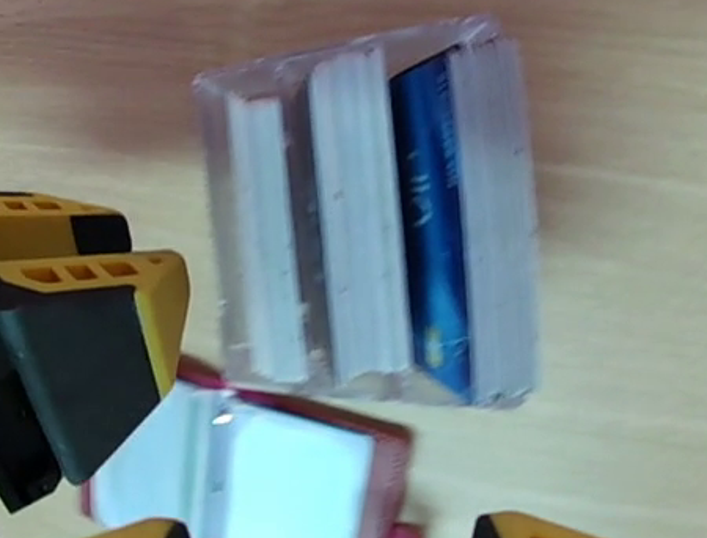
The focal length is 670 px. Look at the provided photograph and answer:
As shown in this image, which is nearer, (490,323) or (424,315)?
(490,323)

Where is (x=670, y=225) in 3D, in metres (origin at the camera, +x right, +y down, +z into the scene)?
(0.109, -0.013, 0.208)

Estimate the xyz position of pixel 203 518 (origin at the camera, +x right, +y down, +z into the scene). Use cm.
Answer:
(-6.6, 11.4, 27.9)

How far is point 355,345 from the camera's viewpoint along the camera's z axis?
0.179 metres

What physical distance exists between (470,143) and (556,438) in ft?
0.437

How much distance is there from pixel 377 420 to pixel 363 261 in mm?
101

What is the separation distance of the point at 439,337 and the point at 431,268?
0.062 feet

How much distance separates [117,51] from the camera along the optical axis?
0.264 m

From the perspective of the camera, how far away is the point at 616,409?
22.3 cm

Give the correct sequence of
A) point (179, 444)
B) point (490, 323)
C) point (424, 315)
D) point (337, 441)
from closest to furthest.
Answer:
point (490, 323), point (424, 315), point (337, 441), point (179, 444)

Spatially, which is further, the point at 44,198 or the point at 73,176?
the point at 73,176

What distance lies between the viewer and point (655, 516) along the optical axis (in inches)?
8.82

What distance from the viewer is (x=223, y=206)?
201mm

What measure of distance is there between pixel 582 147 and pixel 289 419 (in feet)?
0.492

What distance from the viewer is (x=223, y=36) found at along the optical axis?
247 mm

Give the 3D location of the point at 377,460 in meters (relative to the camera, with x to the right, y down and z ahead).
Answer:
(0.010, 0.075, 0.252)

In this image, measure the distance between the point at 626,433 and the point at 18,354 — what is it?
202 mm

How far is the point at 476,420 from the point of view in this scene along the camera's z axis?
0.241m

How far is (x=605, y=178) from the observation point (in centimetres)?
21.2

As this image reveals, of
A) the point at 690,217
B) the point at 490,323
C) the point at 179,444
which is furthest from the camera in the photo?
the point at 179,444

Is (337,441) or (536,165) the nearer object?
(536,165)

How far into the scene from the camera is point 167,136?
0.262 m

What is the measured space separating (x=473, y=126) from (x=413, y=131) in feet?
0.082
